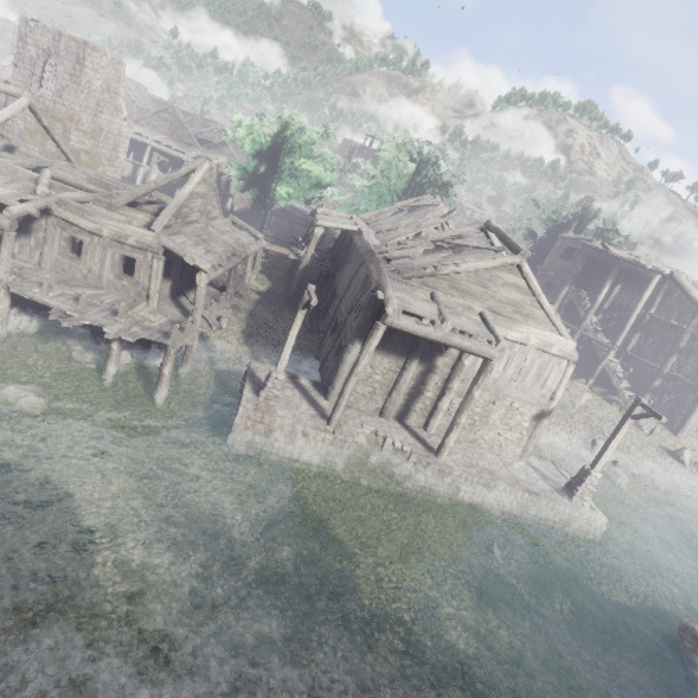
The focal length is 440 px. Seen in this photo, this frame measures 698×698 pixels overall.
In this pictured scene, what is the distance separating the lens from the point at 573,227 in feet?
131

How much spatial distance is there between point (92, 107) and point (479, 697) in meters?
38.2

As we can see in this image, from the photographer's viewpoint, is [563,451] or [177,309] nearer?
[177,309]

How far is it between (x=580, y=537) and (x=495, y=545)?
196 inches

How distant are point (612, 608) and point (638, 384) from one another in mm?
19913

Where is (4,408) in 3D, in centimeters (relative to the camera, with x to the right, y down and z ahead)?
(-1118, 191, 1373)

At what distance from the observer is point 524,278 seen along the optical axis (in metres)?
18.2

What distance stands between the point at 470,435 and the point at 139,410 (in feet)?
46.7

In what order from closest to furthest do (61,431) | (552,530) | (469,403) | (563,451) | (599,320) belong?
(61,431), (469,403), (552,530), (563,451), (599,320)

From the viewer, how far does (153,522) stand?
12136 millimetres

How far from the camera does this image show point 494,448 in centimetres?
2143

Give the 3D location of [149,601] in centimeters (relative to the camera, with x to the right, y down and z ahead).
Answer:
(-456, 571, 1012)

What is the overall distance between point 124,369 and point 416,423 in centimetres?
1279

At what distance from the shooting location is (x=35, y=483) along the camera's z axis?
38.5 ft

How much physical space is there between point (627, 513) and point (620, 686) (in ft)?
34.3

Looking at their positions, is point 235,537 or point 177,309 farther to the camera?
point 177,309

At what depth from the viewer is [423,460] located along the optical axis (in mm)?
17942

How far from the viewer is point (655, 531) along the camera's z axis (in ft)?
71.3

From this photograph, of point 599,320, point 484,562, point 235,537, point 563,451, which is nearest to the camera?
point 235,537

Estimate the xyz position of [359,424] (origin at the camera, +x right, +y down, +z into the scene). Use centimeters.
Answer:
(37, 304, 1841)

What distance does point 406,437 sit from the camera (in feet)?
62.8

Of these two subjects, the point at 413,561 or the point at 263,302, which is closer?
the point at 413,561

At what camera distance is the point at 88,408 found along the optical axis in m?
15.2
